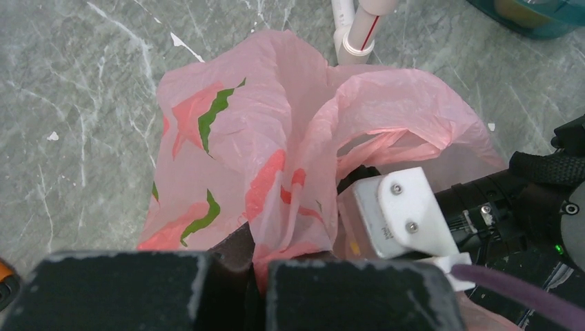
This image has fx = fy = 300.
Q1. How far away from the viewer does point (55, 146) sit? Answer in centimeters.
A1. ~33.1cm.

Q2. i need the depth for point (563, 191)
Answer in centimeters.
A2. ~13.4cm.

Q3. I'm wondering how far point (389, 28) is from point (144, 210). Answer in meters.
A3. ~0.357m.

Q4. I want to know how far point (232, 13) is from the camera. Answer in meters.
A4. ~0.364m.

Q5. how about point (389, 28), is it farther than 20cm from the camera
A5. Yep.

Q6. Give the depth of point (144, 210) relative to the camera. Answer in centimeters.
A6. ~32.1cm.

